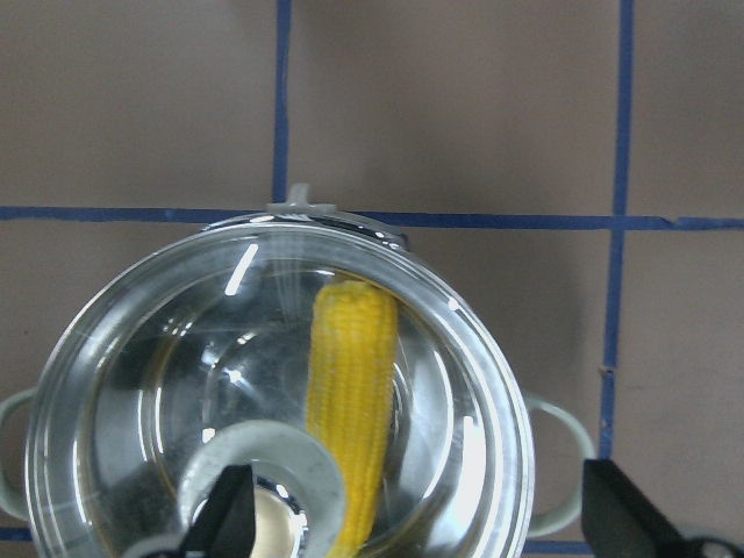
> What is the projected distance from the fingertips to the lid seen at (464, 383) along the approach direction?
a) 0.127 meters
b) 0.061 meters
a
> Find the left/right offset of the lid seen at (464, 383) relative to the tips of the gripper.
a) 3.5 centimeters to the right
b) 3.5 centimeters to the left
a
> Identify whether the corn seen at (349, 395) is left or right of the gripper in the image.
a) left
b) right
a
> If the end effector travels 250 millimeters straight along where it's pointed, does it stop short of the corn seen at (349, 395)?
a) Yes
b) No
b
